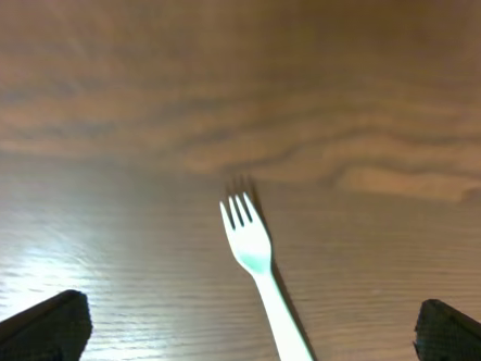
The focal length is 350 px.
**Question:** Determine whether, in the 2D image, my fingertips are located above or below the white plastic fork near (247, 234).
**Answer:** below

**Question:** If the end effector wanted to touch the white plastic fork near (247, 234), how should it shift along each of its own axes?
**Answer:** left 3 millimeters, down 52 millimeters, forward 133 millimeters

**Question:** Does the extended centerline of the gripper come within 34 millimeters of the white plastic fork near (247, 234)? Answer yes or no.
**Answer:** no

